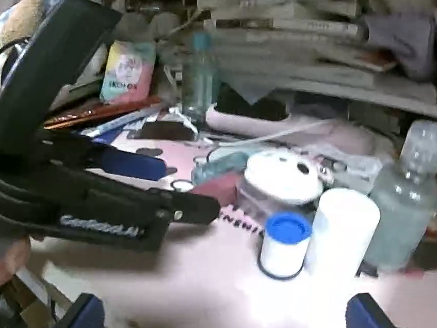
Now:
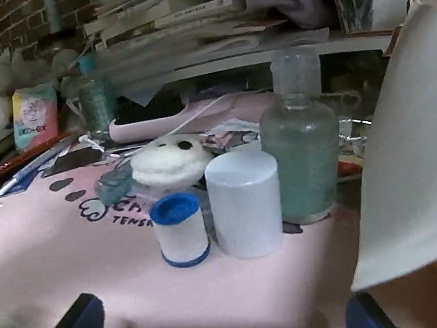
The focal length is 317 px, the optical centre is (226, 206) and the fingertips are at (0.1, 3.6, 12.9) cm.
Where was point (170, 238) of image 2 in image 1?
[275, 252]
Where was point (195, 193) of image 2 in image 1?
[304, 218]
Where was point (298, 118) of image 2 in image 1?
[412, 185]
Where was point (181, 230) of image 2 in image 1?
[289, 249]
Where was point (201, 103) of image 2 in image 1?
[303, 118]
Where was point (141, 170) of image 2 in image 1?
[261, 180]
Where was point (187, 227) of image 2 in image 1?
[294, 248]
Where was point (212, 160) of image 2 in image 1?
[325, 193]
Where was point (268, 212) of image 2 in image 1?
[357, 252]
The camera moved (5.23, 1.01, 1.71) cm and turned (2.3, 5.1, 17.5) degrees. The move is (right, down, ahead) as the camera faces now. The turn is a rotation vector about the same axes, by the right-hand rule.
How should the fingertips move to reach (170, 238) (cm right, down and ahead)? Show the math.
Same point in image 1: (275, 252)
Lens distortion: small
Corrected for the turn = (275, 252) rotated by (-2.3, -5.1, -17.5) degrees = (260, 252)
Parallax in x = 260 - 170 = 90 px
Pixels from centre = 260 - 226 = 34 px
Depth = (focal length * move right - pixels from centre * move ahead) / parallax = (317 * 5.23 - 34 * 1.71) / 90 = (1657.91 - 58.14) / 90 = 1599.77 / 90 = 17.8 cm
Right of the camera = (x - centre x) * depth / focal length = (170 - 226) * 17.8 / 317 = -3.1 cm
Down from the camera = (y - centre y) * depth / focal length = (238 - 206) * 17.8 / 317 = 1.8 cm
Offset = (right, down, depth) - fingertips = (-3.1, 1.8, 17.8) - (0.1, 3.6, 12.9) = (-3.2, -1.8, 4.9) cm
Is that point where the fingertips would close? no
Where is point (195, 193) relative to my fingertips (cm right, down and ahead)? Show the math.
Same point in image 1: (304, 218)
Lens distortion: small
Corrected for the turn = (304, 218) rotated by (-2.3, -5.1, -17.5) degrees = (277, 211)
Parallax in x = 277 - 195 = 82 px
Pixels from centre = 277 - 226 = 51 px
Depth = (focal length * move right - pixels from centre * move ahead) / parallax = (317 * 5.23 - 51 * 1.71) / 82 = (1657.91 - 87.21) / 82 = 1570.7 / 82 = 19.2 cm
Right of the camera = (x - centre x) * depth / focal length = (195 - 226) * 19.2 / 317 = -1.9 cm
Down from the camera = (y - centre y) * depth / focal length = (193 - 206) * 19.2 / 317 = -0.8 cm
Offset = (right, down, depth) - fingertips = (-1.9, -0.8, 19.2) - (0.1, 3.6, 12.9) = (-2.0, -4.4, 6.3) cm
Is that point where the fingertips would close? no
